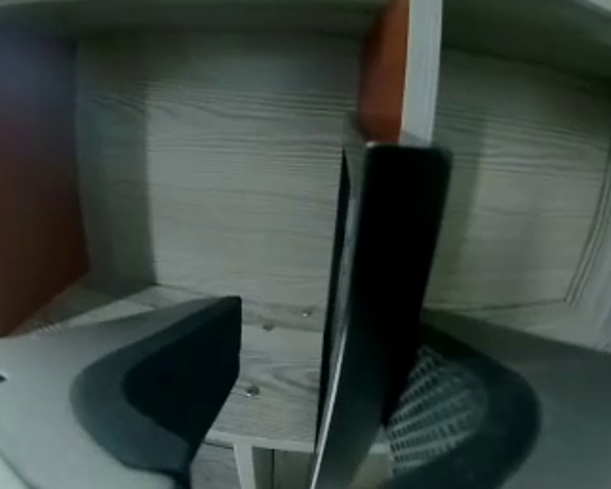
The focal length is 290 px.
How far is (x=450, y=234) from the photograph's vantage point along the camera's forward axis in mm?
243

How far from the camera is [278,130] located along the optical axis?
21.3 cm

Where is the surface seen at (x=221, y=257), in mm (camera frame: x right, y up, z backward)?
(-78, -14, -268)

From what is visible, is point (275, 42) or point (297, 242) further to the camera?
point (297, 242)

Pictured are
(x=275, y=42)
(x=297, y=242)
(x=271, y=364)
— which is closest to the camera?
(x=275, y=42)

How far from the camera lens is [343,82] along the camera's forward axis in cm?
19.2

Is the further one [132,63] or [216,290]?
[216,290]

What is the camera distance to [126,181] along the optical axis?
239 millimetres

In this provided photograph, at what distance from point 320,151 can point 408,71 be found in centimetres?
14.7

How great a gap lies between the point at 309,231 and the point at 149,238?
0.507 ft

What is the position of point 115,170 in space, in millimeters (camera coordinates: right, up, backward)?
(-179, 60, -234)

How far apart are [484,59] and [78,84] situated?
365mm

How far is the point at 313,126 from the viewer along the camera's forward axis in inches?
8.31

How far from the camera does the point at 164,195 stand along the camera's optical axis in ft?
0.797

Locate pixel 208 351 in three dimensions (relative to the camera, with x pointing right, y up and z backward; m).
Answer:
(-0.035, -0.040, -0.105)

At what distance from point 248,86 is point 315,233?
0.448 ft

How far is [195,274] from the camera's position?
0.912 ft

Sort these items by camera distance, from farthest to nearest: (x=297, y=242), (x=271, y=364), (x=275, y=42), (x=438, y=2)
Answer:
(x=297, y=242) → (x=271, y=364) → (x=275, y=42) → (x=438, y=2)

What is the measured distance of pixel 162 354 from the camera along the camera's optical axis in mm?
80

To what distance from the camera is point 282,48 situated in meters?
0.180

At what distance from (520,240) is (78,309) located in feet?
1.372

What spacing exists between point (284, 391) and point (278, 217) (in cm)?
13.4

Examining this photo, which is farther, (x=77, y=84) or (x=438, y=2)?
(x=77, y=84)
